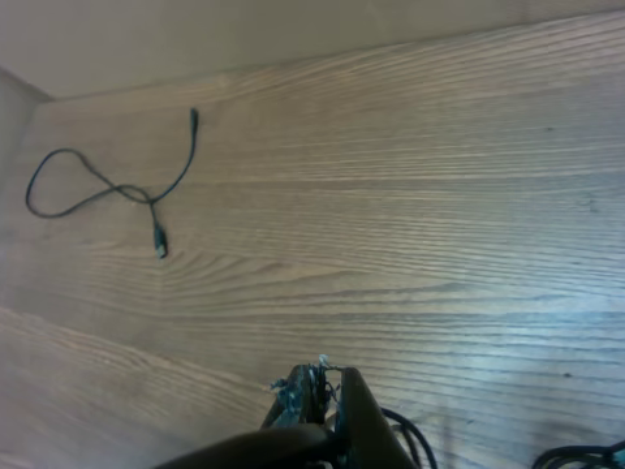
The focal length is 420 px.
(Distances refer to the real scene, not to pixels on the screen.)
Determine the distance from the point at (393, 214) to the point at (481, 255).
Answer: ~3.5 inches
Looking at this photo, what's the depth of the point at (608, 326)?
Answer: ~11.1 inches
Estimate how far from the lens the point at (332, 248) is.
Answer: ~16.3 inches
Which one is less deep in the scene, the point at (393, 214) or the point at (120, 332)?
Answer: the point at (393, 214)
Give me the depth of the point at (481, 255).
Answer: ~13.4 inches
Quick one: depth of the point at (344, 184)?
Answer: ~16.9 inches
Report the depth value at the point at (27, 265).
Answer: ~26.7 inches
